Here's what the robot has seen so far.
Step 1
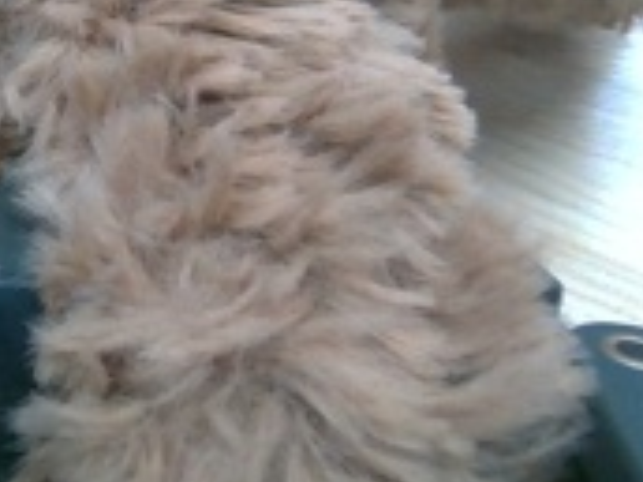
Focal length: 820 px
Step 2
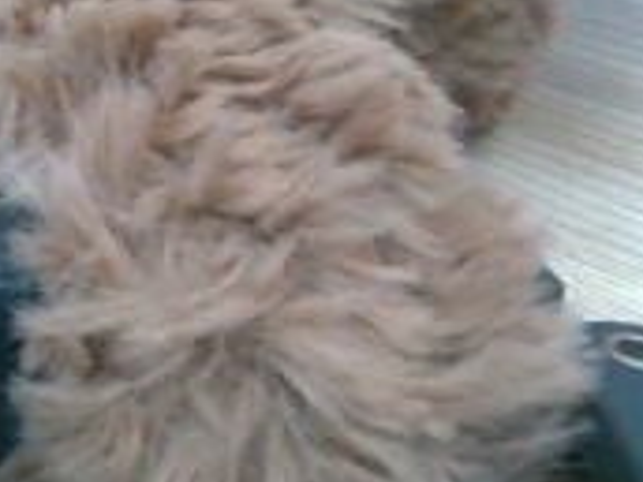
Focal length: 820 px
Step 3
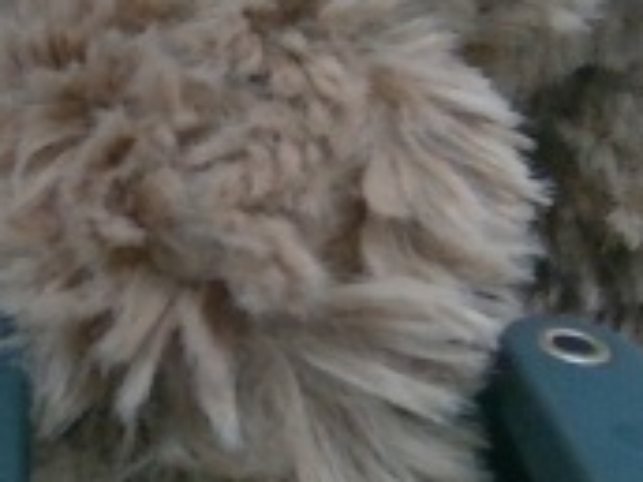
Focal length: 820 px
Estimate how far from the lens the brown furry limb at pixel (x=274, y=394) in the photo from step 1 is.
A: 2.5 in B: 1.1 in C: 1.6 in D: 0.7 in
A
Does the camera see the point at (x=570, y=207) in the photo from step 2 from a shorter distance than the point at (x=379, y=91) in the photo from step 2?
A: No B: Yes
A
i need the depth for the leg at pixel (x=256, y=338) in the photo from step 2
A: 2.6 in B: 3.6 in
A
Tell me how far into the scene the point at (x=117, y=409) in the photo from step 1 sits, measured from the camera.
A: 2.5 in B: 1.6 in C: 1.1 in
A
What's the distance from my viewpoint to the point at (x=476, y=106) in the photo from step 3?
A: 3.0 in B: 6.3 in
A
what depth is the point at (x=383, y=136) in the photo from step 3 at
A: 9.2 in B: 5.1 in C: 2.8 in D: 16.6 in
C
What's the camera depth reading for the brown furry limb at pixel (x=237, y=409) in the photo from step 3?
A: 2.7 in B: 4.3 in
A
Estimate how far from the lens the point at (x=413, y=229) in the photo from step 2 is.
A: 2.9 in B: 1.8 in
A
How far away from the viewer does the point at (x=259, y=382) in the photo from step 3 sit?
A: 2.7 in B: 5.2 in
A
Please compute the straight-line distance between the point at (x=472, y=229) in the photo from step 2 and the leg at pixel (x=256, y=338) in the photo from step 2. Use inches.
0.9 in.
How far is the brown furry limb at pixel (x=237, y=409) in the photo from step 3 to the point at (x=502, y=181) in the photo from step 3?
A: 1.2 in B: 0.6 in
A
